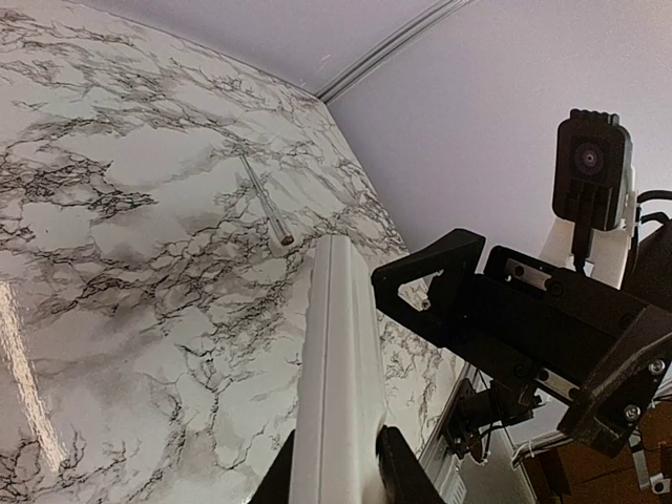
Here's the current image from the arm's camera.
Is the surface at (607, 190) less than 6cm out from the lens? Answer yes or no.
no
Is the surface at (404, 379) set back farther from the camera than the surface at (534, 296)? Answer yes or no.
yes
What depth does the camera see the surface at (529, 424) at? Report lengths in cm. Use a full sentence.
In camera coordinates, the surface at (529, 424) has a depth of 70.7cm.
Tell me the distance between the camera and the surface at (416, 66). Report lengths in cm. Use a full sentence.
The picture puts the surface at (416, 66) at a depth of 74.7cm.
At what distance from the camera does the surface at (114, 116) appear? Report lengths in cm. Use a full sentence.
Measured from the camera, the surface at (114, 116) is 28.5cm away.
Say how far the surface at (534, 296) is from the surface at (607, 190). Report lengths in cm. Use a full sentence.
A straight line from the surface at (534, 296) to the surface at (607, 190) would be 6.8cm long.
